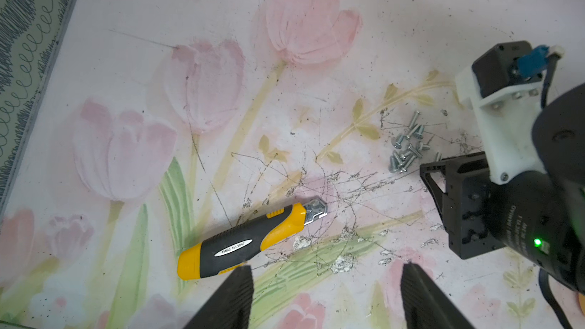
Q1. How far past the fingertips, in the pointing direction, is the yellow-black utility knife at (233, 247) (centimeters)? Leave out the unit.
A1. 11.0

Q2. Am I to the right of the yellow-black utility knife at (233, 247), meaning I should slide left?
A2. Yes.

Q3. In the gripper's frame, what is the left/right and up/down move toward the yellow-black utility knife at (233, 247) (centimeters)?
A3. left 9.5 / down 10.8

